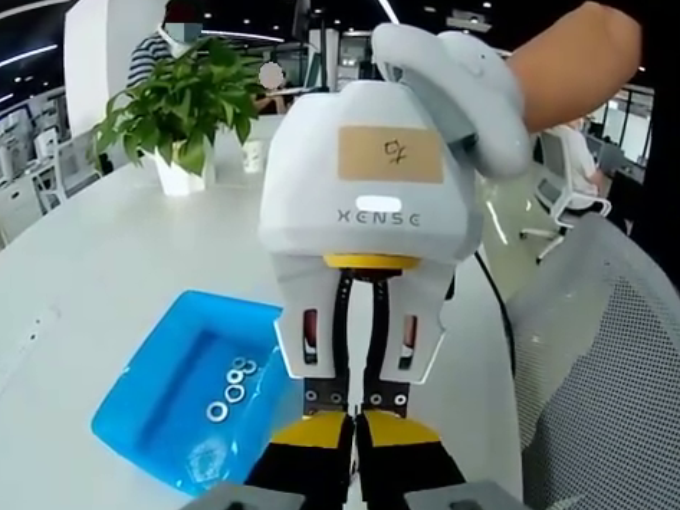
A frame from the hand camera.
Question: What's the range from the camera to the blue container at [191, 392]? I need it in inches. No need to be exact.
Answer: About 9 inches

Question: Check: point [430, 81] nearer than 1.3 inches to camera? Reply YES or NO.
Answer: NO

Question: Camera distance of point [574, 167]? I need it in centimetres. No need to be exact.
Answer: About 136 centimetres

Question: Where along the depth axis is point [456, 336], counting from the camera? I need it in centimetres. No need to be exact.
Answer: About 29 centimetres

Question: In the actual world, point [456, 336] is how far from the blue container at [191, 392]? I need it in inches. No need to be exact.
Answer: About 10 inches

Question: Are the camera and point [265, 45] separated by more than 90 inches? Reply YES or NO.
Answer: YES

